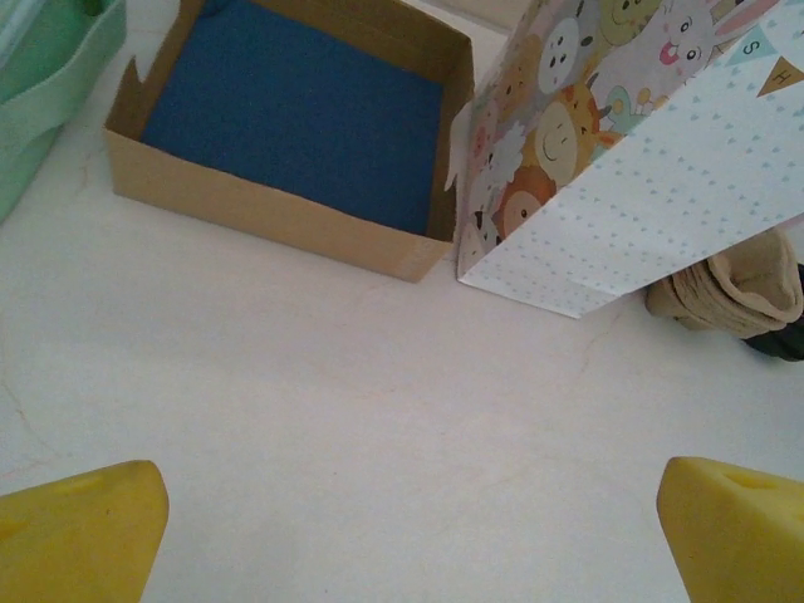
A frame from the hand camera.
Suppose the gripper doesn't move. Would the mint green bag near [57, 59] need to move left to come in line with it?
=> no
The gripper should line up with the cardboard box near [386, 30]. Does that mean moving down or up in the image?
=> up
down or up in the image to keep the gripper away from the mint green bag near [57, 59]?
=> down
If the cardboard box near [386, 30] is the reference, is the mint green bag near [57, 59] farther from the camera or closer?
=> closer
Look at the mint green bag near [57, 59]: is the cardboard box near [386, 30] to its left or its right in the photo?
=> right
